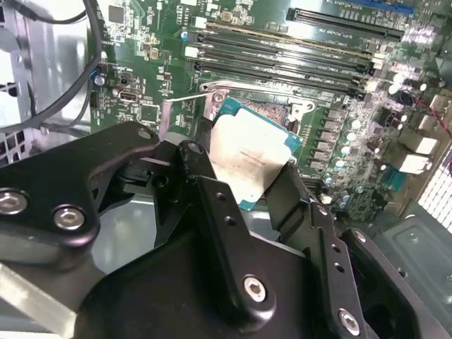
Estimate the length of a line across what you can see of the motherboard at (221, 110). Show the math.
True size ~ 31.3 cm
Edge pixels: (91, 110), (445, 110)
Apparent size = 445 - 91 = 354 px
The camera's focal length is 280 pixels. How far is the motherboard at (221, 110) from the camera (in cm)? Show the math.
Depth = focal length * true size / apparent size = 280 * 31.3 / 354 = 24.8 cm
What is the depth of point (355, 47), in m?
0.229
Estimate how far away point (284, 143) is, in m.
0.142
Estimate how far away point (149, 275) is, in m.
0.062
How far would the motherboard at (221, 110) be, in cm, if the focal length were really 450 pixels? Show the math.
Depth = focal length * true size / apparent size = 450 * 31.3 / 354 = 39.8 cm
